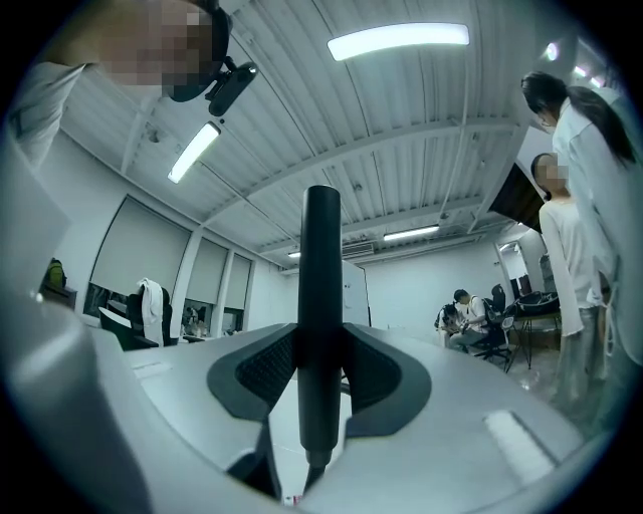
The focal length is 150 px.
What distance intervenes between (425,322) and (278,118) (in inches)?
181.79

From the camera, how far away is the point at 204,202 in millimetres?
2402

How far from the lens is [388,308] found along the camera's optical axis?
3.507m

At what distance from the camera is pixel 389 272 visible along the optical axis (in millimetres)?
3840

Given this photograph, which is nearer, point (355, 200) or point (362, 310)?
point (362, 310)

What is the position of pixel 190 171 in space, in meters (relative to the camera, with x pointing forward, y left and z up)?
(1.741, 2.033, 1.260)

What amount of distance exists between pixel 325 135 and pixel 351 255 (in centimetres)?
285.5

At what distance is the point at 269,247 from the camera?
3938mm

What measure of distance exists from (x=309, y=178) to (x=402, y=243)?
10.176 feet

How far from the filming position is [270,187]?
2.015 meters

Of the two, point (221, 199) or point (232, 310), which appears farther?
point (232, 310)

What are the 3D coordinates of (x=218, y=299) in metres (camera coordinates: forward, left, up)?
(3.045, 2.395, -1.094)

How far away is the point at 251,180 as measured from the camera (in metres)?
2.087

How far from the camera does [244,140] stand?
1.506 m

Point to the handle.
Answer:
(322, 302)

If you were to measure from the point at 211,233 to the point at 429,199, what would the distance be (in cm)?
466.5

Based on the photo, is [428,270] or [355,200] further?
[428,270]

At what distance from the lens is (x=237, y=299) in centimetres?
355.7
